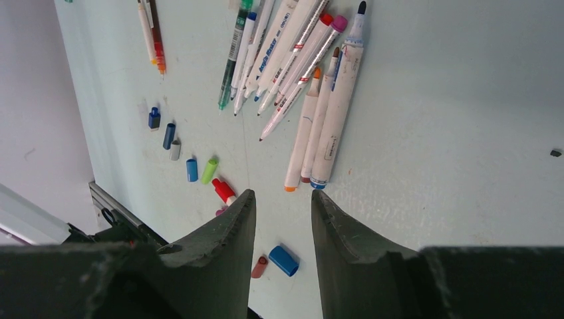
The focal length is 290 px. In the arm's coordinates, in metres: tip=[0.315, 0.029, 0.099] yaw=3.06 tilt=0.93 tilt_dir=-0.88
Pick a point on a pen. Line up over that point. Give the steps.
Pen: pixel (353, 46)
Where the gripper would land: (368, 159)
Gap right in the image: about -0.009 m
Gap up in the image: about 0.078 m
Image right, in the arm's axes = (cos(yaw), sin(yaw)) = (cos(3.06), sin(3.06)) = (-0.997, 0.082)
Image up, in the arm's axes = (-sin(yaw), cos(yaw)) = (-0.082, -0.997)
Move = gap right * image right + gap up * image up = -0.009 * (-0.997, 0.082) + 0.078 * (-0.082, -0.997) = (0.003, -0.079) m
Goal = tip + move = (0.315, 0.029) + (0.003, -0.079) = (0.318, -0.050) m
Length of the move = sqrt(0.003^2 + (-0.079)^2) = 0.079 m
Already lined up (within 0.02 m)? 0.079 >= 0.02, so no
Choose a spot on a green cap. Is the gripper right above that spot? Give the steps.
Green cap: pixel (212, 163)
Where the gripper would land: (368, 159)
Gap right in the image: about -0.197 m
Gap up in the image: about -0.038 m
Image right, in the arm's axes = (cos(yaw), sin(yaw)) = (cos(3.06), sin(3.06)) = (-0.997, 0.082)
Image up, in the arm's axes = (-sin(yaw), cos(yaw)) = (-0.082, -0.997)
Move = gap right * image right + gap up * image up = -0.197 * (-0.997, 0.082) + (-0.038) * (-0.082, -0.997) = (0.200, 0.022) m
Goal = tip + move = (0.315, 0.029) + (0.200, 0.022) = (0.515, 0.051) m
Length of the move = sqrt(0.200^2 + 0.022^2) = 0.201 m
Lined up (within 0.02 m)? 0.201 >= 0.02, so no
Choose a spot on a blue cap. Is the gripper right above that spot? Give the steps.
Blue cap: pixel (191, 163)
Where the gripper would land: (368, 159)
Gap right in the image: about -0.249 m
Gap up in the image: about -0.048 m
Image right, in the arm's axes = (cos(yaw), sin(yaw)) = (cos(3.06), sin(3.06)) = (-0.997, 0.082)
Image up, in the arm's axes = (-sin(yaw), cos(yaw)) = (-0.082, -0.997)
Move = gap right * image right + gap up * image up = -0.249 * (-0.997, 0.082) + (-0.048) * (-0.082, -0.997) = (0.252, 0.027) m
Goal = tip + move = (0.315, 0.029) + (0.252, 0.027) = (0.567, 0.056) m
Length of the move = sqrt(0.252^2 + 0.027^2) = 0.253 m
Lined up (within 0.02 m)? 0.253 >= 0.02, so no
